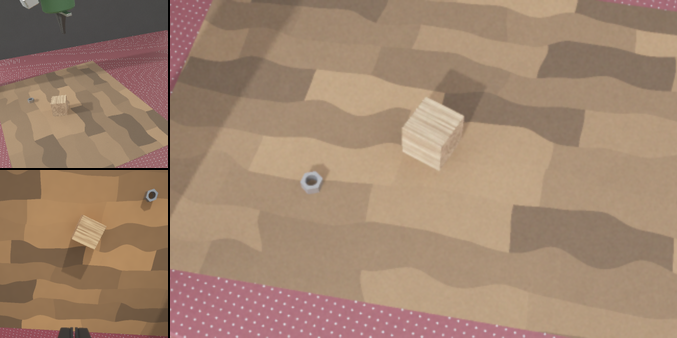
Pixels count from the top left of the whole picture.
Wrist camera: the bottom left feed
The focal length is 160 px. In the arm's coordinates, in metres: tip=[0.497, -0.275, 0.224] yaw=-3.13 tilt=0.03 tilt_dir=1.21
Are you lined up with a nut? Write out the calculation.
Nut: at (154, 196)
Spot straight below the gripper: (71, 249)
Gap right in the image: about 0.151 m
Gap up in the image: about 0.101 m
Image right, in the arm's axes = (cos(yaw), sin(yaw)) = (cos(-3.13), sin(-3.13)) = (-1.000, -0.012)
Image up, in the arm's axes = (-sin(yaw), cos(yaw)) = (0.012, -1.000)
Move = gap right * image right + gap up * image up = 0.151 * (-1.000, -0.012) + 0.101 * (0.012, -1.000) = (-0.150, -0.103) m
New position = tip + move = (0.497, -0.275) + (-0.150, -0.103) = (0.347, -0.378) m
Distance to move = sqrt((-0.150)^2 + (-0.103)^2) = 0.182 m
Lined up (within 0.02 m)? 0.182 >= 0.02, so no
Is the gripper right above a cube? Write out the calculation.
Cube: at (88, 232)
Spot straight below the gripper: (71, 249)
Gap right in the image: about 0.029 m
Gap up in the image: about 0.040 m
Image right, in the arm's axes = (cos(yaw), sin(yaw)) = (cos(-3.13), sin(-3.13)) = (-1.000, -0.012)
Image up, in the arm's axes = (-sin(yaw), cos(yaw)) = (0.012, -1.000)
Move = gap right * image right + gap up * image up = 0.029 * (-1.000, -0.012) + 0.040 * (0.012, -1.000) = (-0.029, -0.040) m
New position = tip + move = (0.497, -0.275) + (-0.029, -0.040) = (0.468, -0.315) m
Distance to move = sqrt((-0.029)^2 + (-0.040)^2) = 0.049 m
Lined up (within 0.02 m)? 0.049 >= 0.02, so no
